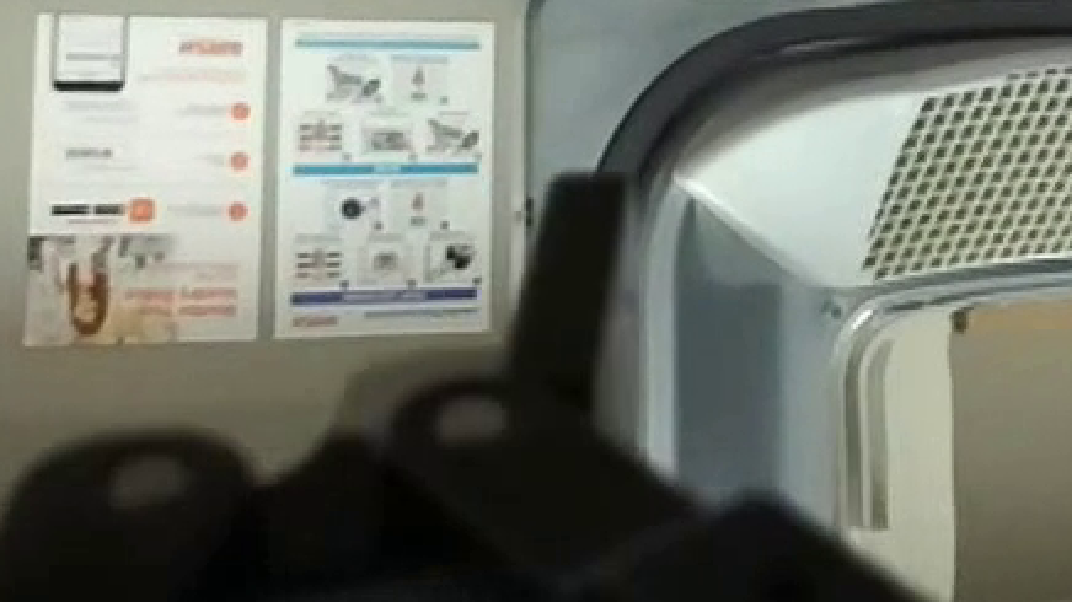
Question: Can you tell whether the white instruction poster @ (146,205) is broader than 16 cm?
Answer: Yes

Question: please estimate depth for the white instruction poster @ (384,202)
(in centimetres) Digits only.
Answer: 325.5

